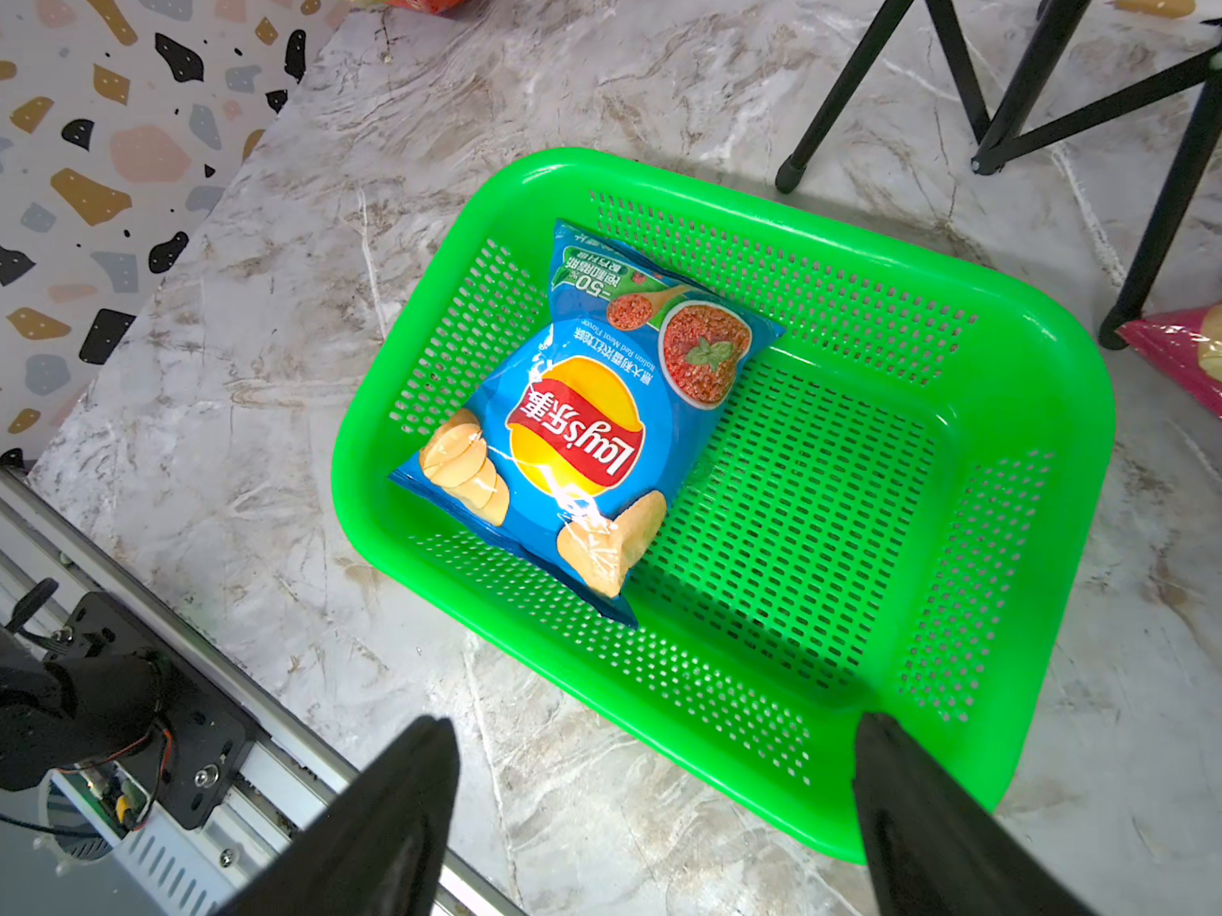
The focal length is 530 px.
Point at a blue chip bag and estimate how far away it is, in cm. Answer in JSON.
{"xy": [557, 464], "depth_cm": 30.3}
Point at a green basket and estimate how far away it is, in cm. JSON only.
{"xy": [853, 576], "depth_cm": 33.1}
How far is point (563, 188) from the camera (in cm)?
35.0
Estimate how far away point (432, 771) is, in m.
0.087
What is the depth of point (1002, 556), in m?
0.260
